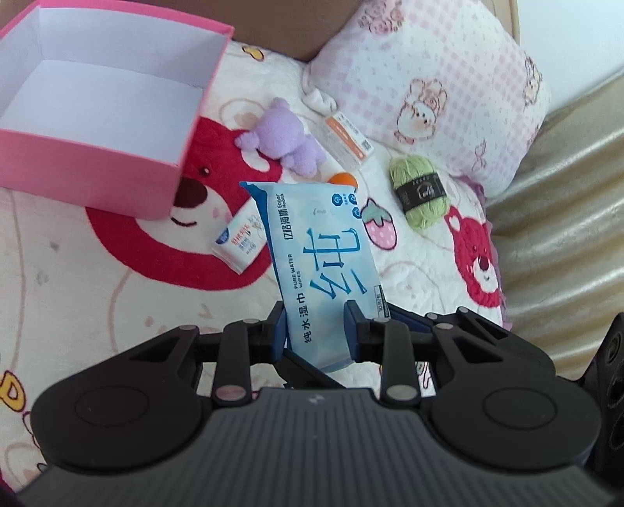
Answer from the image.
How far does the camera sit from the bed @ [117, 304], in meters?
Approx. 0.19 m.
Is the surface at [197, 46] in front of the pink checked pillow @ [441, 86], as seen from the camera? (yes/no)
Yes.
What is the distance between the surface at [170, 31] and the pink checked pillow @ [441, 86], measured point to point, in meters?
Approx. 0.40 m.
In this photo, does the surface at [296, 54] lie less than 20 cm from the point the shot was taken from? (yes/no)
No.
